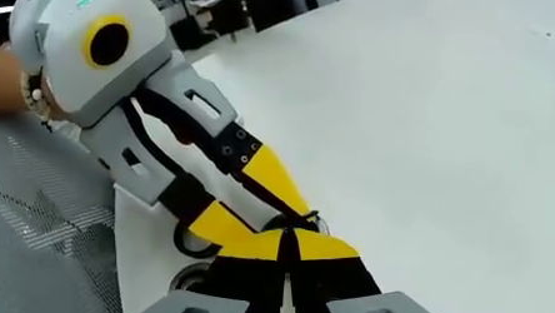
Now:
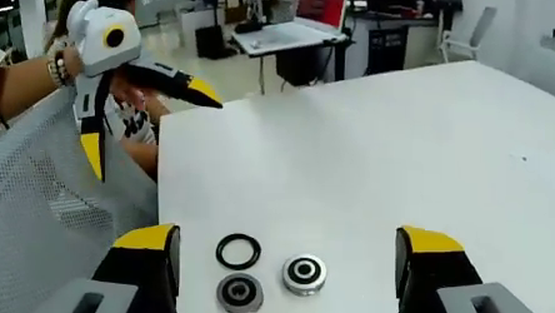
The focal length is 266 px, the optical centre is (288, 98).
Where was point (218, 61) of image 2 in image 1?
[200, 49]
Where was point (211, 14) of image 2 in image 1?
[181, 6]
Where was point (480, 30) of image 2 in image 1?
out of view
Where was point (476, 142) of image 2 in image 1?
[487, 26]
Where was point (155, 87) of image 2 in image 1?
moved
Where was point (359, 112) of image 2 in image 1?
[339, 29]
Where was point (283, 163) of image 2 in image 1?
[253, 103]
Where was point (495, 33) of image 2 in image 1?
out of view
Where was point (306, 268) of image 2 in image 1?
hidden
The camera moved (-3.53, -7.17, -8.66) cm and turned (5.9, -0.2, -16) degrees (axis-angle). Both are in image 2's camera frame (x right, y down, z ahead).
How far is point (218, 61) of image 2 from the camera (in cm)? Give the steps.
Same point in image 1: (200, 49)
Lens distortion: small
Without the rotation = (200, 49) rotated by (-5.9, 0.2, 16) degrees = (215, 55)
Parallax in y = 55 - 61 = -6 px, too small to triangulate
Depth by eye: about 306.4 cm
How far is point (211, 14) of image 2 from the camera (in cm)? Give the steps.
Same point in image 1: (181, 6)
Lens distortion: too large to triangulate
Depth by eye: about 329.9 cm
